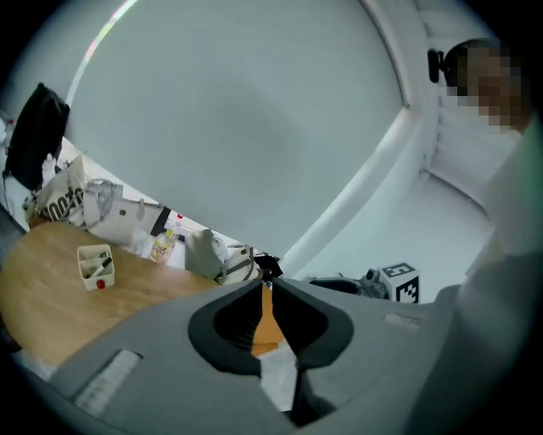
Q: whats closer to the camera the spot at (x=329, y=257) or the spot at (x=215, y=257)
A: The spot at (x=215, y=257).
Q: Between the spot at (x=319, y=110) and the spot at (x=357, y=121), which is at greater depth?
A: The spot at (x=357, y=121).
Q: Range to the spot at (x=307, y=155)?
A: Approximately 70.2 cm.
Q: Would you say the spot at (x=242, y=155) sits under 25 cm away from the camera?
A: Nope.
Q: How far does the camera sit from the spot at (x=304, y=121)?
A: Approximately 58.8 cm.
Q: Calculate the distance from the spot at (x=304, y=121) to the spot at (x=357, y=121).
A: Approximately 47.2 cm.
